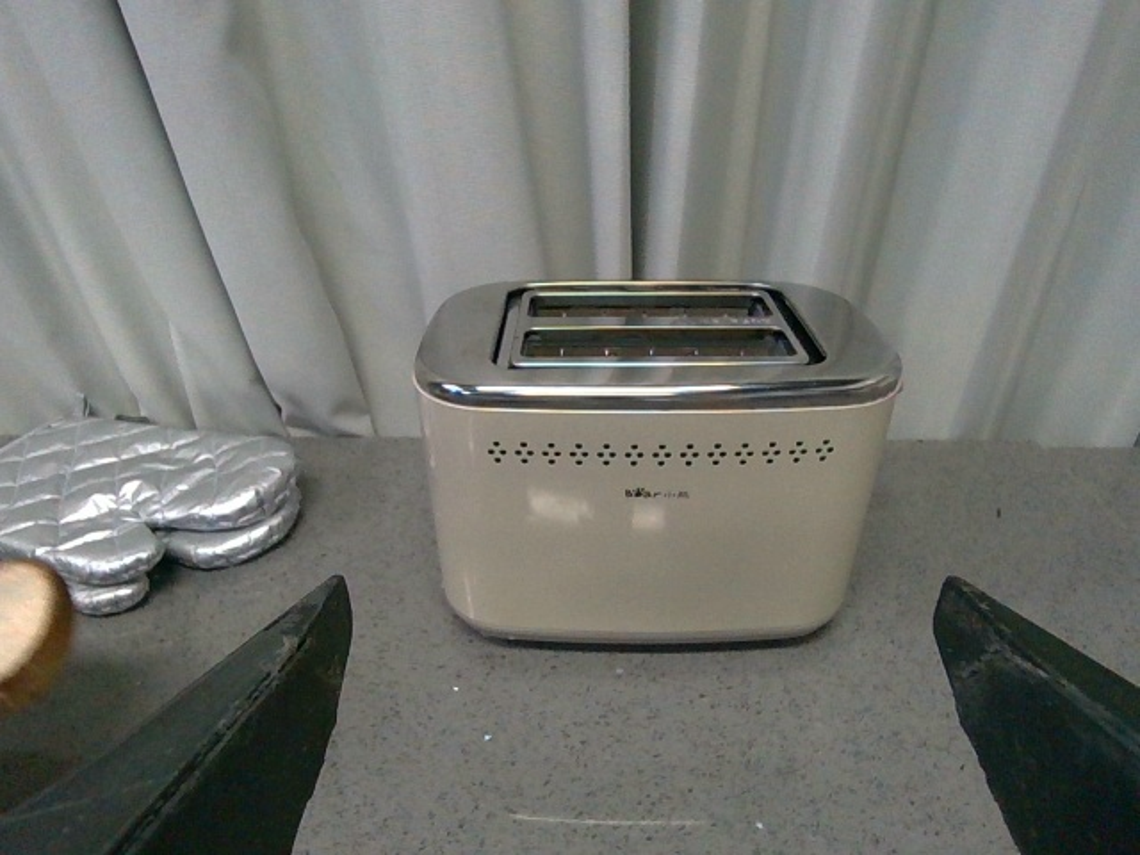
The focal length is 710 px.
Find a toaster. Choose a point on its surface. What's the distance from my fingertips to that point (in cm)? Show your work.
Where the fingertips would meet: at (626, 595), depth ≈ 10.0 cm
Toaster: at (654, 453), depth ≈ 34.3 cm
Forward = object depth - fingertip depth = 34.3 - 10.0 = 24.3 cm
Right of the fingertips ≈ 3.2 cm
Down from the fingertips ≈ -1.4 cm
Total distance = sqrt(forward^2 + right^2 + down^2) = sqrt(24.3^2 + 3.2^2 + (-1.4)^2) = 24.5 cm
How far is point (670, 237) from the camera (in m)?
0.554
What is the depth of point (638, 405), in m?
0.328
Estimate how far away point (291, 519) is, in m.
0.521
